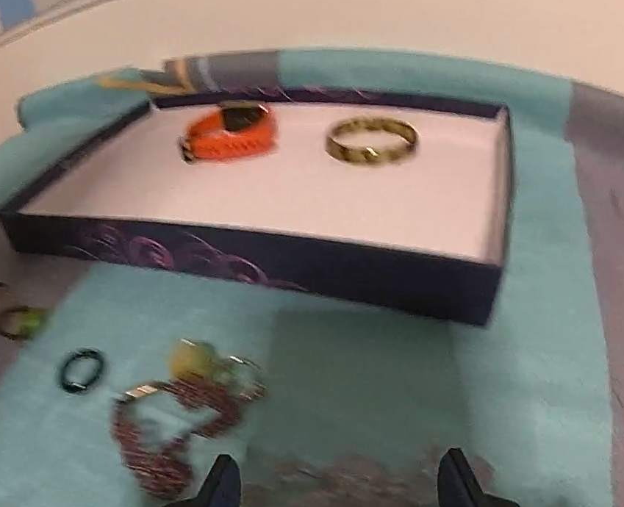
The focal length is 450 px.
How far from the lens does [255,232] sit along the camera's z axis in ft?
0.581

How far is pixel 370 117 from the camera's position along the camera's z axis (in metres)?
0.318

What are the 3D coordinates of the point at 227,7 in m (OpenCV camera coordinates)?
(-0.085, -0.251, 0.400)

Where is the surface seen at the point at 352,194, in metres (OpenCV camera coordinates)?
(0.022, -0.034, 0.251)

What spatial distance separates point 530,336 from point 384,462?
3.14 inches

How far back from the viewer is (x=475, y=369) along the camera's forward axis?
150 mm

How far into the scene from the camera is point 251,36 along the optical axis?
0.410m

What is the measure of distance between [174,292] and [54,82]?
52.5 cm

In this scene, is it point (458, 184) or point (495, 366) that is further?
point (458, 184)

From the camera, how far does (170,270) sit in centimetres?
21.4

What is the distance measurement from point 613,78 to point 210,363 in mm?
369

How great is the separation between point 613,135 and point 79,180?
1.369 ft

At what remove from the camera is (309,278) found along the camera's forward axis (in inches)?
7.18

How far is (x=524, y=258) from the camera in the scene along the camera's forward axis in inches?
7.81

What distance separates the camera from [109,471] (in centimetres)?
13.1

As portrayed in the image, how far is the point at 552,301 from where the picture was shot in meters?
0.173

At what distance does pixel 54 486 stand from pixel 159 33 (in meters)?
0.463

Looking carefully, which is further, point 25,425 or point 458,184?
point 458,184

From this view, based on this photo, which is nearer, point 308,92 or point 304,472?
point 304,472

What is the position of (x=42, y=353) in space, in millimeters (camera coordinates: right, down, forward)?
(-128, 40, 182)

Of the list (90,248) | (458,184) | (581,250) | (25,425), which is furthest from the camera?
(458,184)

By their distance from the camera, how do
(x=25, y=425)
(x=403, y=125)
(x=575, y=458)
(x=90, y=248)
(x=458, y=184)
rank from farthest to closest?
(x=403, y=125) → (x=458, y=184) → (x=90, y=248) → (x=25, y=425) → (x=575, y=458)

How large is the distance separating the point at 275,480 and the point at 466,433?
6.4cm
